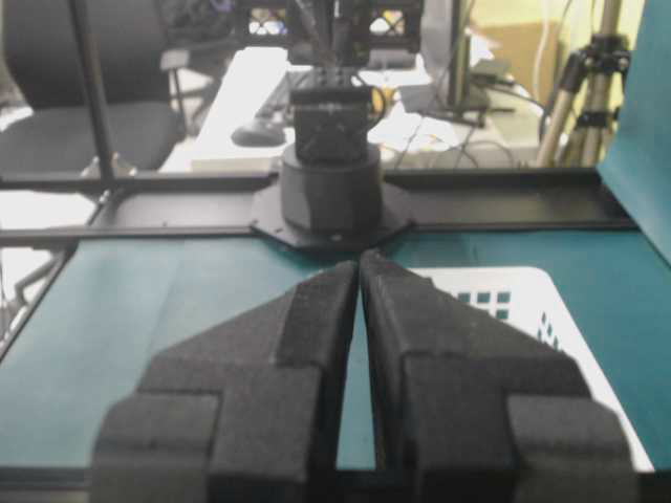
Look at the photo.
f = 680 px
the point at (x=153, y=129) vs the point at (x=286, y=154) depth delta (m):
1.01
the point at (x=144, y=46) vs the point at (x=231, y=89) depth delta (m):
0.55
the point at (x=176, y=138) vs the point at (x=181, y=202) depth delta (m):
0.91
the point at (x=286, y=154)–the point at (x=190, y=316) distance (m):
0.22
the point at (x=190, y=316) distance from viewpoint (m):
0.66
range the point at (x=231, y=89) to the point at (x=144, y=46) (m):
0.69
